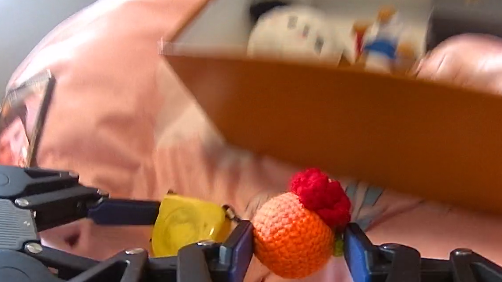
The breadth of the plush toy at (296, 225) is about 4.7 centimeters.
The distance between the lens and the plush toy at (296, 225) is 13.2 centimeters.
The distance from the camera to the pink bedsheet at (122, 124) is 24.7 centimeters.
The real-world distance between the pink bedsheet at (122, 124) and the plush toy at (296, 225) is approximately 19.3 centimeters.
